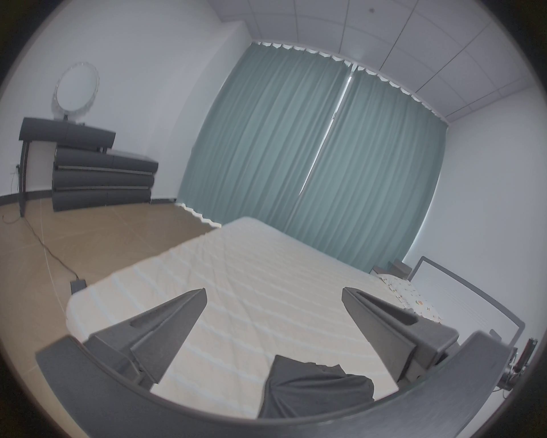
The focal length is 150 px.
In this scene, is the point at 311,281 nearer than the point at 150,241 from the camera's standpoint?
Yes

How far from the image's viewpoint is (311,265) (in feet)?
3.320

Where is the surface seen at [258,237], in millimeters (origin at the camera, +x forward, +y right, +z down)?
(1074, -102, 134)

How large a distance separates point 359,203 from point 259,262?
144.5 centimetres

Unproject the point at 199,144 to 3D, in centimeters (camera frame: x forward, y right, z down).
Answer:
(184.9, -103.6, -105.9)

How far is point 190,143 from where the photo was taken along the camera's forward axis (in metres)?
1.772

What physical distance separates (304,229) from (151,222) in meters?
1.720

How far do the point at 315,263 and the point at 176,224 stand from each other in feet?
4.961

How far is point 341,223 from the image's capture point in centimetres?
166.9

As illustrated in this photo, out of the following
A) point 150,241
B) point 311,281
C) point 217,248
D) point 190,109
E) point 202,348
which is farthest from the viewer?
point 190,109

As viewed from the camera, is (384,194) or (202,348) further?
(384,194)

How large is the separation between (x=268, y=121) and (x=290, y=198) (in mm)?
1013

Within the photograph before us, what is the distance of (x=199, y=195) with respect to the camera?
1.958 meters

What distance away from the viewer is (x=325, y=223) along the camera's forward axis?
5.594ft

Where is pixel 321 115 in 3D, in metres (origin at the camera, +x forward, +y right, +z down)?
(1.516, 0.597, -1.254)

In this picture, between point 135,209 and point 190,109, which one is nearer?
point 135,209

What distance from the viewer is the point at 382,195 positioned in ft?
4.995

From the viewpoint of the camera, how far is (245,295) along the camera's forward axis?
19.12 inches

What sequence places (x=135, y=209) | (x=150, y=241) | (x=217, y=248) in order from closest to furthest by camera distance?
(x=217, y=248)
(x=150, y=241)
(x=135, y=209)

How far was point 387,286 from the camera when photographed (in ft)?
3.905

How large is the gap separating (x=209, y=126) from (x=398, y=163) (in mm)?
2550

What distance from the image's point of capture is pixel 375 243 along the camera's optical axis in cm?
161.6

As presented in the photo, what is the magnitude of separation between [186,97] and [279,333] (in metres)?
2.300
